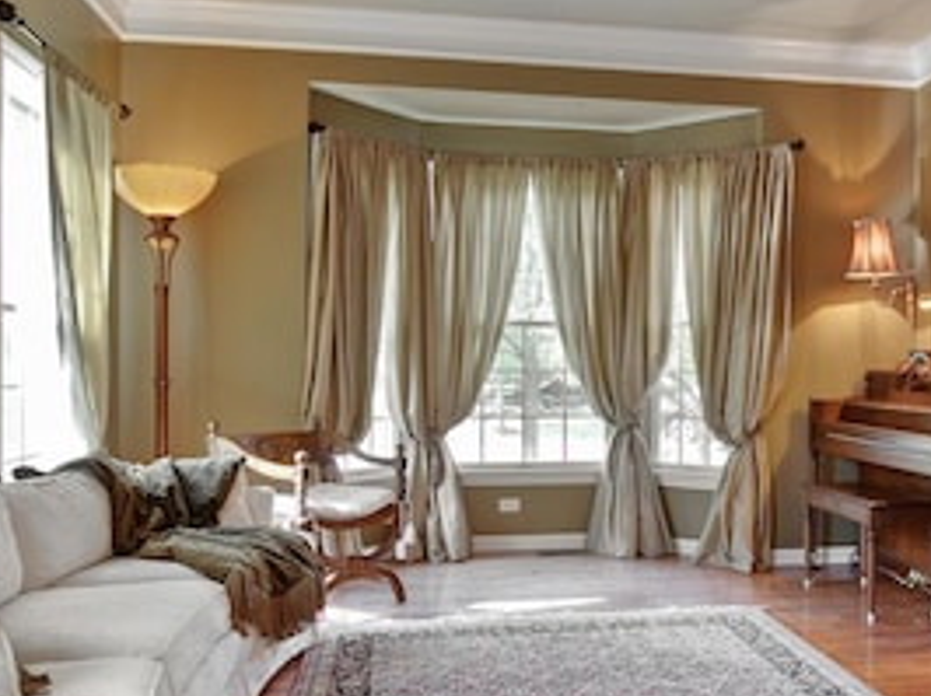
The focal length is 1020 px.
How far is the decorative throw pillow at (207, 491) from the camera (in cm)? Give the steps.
Edges: (171, 462), (244, 462)
Actual size ≈ 27.0 cm
Apparent size = 244 - 171 = 73 px
Distance = focal length * actual size / apparent size = 1020 * 27.0 / 73 = 377.3 cm
